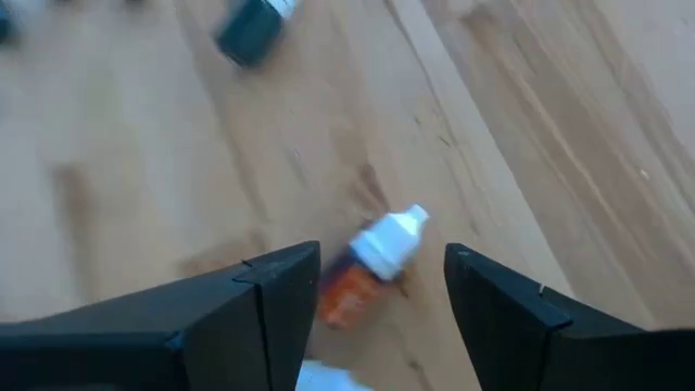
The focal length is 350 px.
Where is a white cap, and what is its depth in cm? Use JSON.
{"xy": [384, 244], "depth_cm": 11.1}
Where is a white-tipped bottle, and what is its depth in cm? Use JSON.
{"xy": [370, 264], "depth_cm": 11.0}
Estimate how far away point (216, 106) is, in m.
0.148
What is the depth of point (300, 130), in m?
0.139
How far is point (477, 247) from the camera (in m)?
0.121
